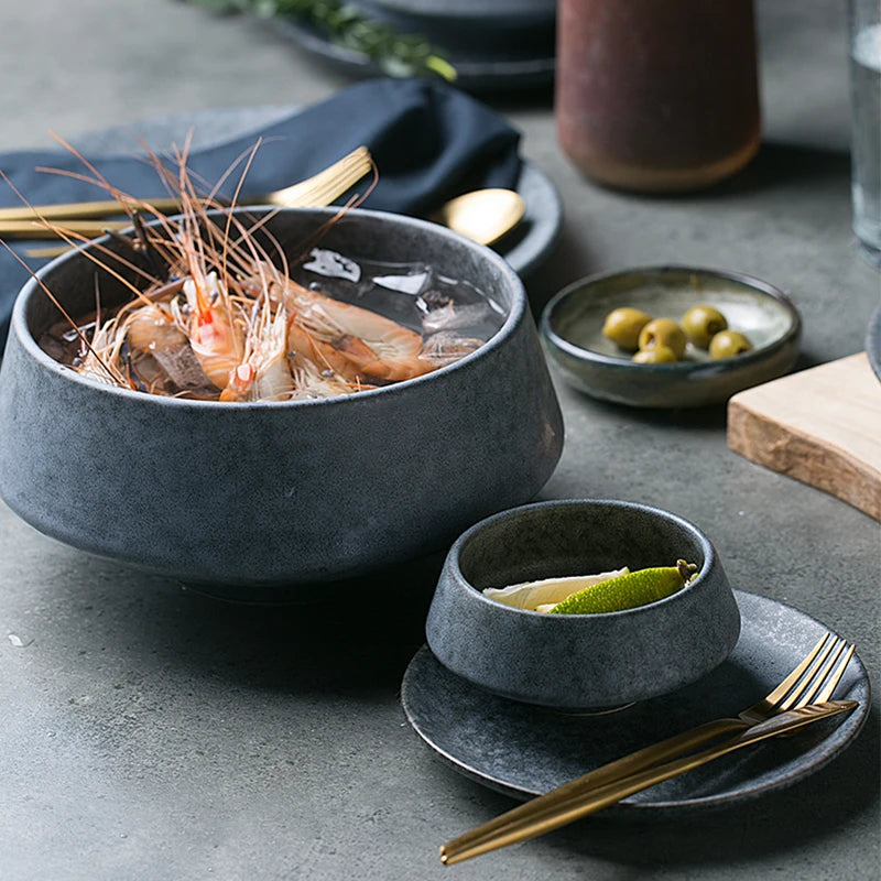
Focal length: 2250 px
Operator: The length of the stoneware saucer at (602, 739) is what (centimetres)?
Robot: Maybe 13.7 cm.
Operator: The stoneware saucer at (602, 739) from the gold spoon at (454, 215), distance (centimetres)?
Robot: Somewhere around 40.8 cm.
Operator: What's your best estimate of how long the gold spoon at (454, 215) is (centimetres)?
Robot: 24.0 cm or so.
Operator: Find the distance between the gold spoon at (454, 215) and the camera. I need it in centimetres.
Robot: 104.6 cm.
